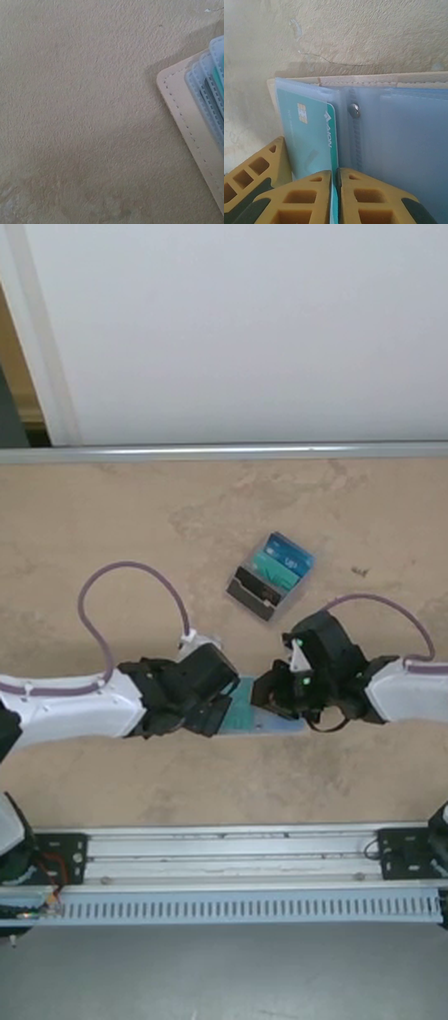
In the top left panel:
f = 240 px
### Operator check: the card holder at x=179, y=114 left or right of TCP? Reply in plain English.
In this image, the card holder at x=179, y=114 sits on the gripper's right.

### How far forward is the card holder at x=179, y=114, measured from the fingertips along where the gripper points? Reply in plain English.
Depth-wise, along the approach, the card holder at x=179, y=114 lies in front of the fingers by 19 mm.

